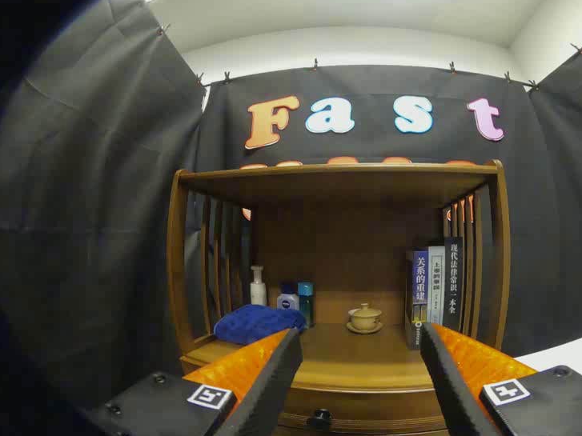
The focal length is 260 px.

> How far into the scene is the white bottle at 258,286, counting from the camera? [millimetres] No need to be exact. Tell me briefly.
Looks like 738 millimetres.
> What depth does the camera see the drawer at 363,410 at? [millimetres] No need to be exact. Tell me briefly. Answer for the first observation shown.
Maybe 305 millimetres.
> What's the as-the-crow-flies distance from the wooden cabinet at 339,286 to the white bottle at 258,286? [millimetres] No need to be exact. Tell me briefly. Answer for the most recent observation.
Approximately 237 millimetres.
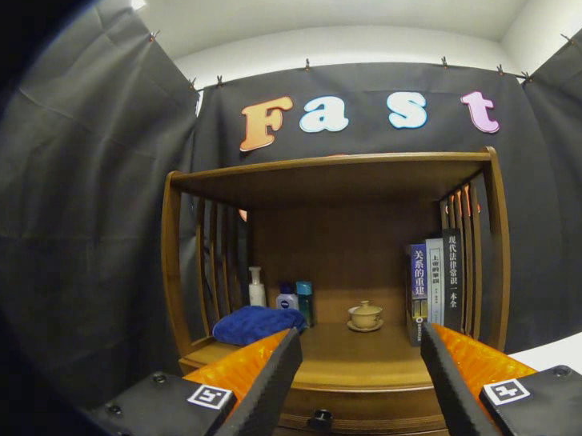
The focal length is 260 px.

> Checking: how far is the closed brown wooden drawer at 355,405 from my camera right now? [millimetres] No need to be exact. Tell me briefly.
Around 302 millimetres.
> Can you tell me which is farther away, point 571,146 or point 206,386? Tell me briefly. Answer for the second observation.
Point 571,146 is farther.
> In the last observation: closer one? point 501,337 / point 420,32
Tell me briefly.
It looks like point 501,337 is nearer.
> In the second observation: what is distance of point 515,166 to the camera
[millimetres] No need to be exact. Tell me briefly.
Close to 822 millimetres.
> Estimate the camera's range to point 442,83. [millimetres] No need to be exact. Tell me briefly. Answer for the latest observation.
The camera is 1019 millimetres from point 442,83.
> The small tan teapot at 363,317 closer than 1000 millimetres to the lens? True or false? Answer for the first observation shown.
True
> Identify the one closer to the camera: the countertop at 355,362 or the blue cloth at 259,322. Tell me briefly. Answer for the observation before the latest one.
The countertop is closer to the camera.
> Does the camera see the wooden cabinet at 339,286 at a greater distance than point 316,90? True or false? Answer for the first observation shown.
False
